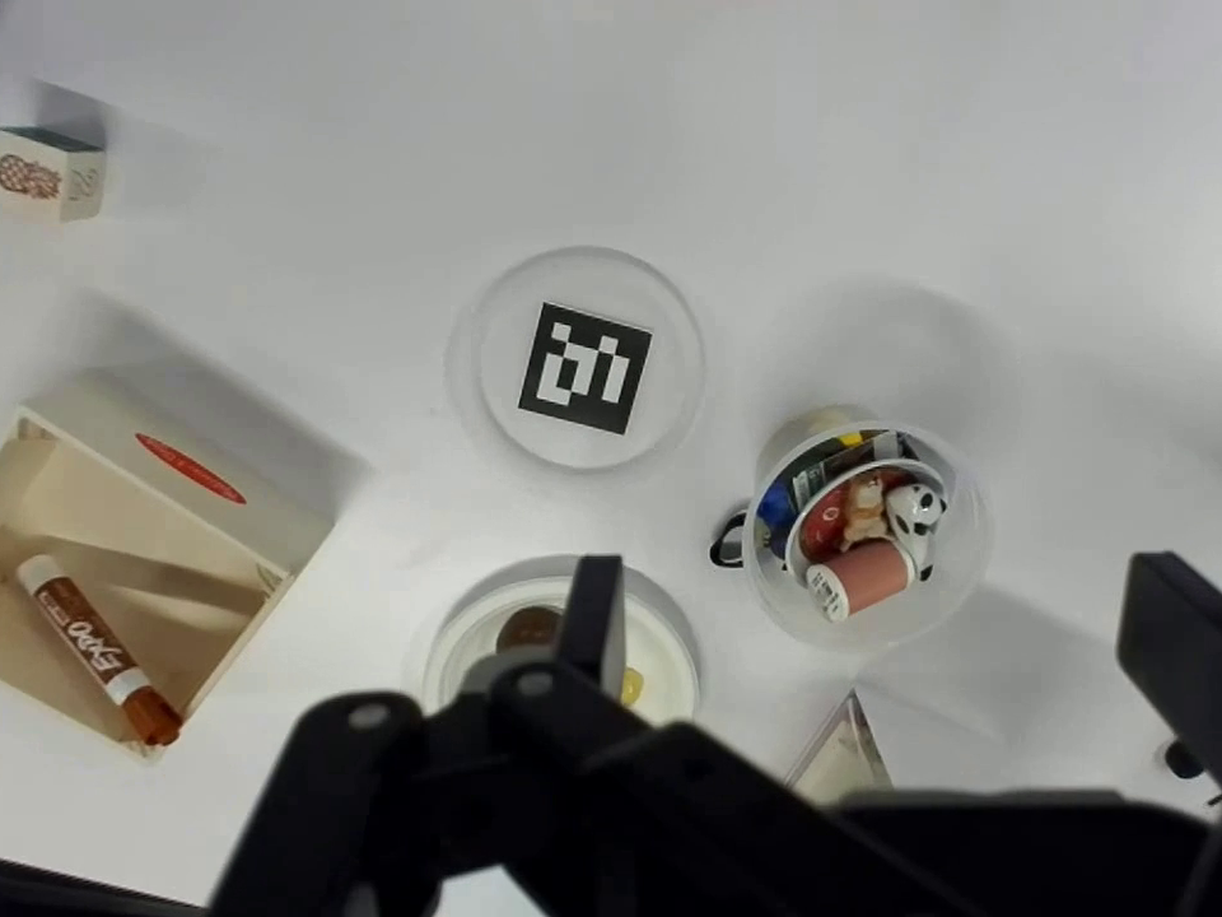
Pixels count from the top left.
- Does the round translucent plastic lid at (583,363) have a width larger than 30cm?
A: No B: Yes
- A
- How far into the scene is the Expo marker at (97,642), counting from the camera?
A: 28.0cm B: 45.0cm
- B
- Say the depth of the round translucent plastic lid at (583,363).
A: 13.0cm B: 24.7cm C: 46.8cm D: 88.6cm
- C
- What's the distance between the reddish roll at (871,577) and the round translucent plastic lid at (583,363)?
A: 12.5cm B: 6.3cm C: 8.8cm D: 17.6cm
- D
